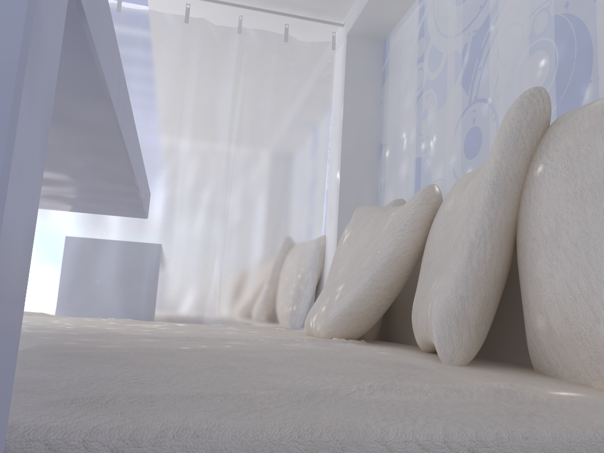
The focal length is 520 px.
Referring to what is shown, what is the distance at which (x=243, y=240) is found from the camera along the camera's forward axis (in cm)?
247

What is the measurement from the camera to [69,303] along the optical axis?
7.27 feet

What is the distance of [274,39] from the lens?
2634mm

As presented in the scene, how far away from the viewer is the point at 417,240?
1397mm

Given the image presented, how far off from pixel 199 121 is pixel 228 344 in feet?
5.45

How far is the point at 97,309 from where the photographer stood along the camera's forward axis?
2.26 metres

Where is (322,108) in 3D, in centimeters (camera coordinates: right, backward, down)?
(10, -264, -60)

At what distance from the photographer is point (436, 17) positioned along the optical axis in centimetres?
212

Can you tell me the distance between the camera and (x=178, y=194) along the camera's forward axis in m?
2.43

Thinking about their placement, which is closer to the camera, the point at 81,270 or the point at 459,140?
the point at 459,140

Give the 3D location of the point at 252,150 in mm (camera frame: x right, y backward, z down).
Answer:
(-240, -2517, -368)

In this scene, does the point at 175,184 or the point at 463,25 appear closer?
the point at 463,25

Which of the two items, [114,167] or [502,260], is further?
[502,260]

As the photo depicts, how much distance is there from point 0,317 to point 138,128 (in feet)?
7.50

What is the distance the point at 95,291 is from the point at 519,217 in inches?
74.0

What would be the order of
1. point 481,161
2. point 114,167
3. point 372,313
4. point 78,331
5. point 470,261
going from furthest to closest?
1. point 481,161
2. point 372,313
3. point 78,331
4. point 470,261
5. point 114,167

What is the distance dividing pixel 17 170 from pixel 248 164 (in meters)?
2.26

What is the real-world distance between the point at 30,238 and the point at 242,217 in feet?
7.17

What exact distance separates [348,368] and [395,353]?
313 millimetres

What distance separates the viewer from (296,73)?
2.65 metres

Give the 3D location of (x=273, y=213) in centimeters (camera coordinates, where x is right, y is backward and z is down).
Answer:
(-13, -251, -6)

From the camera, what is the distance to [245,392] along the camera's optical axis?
18.6 inches

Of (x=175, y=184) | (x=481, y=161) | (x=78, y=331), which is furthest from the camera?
(x=175, y=184)
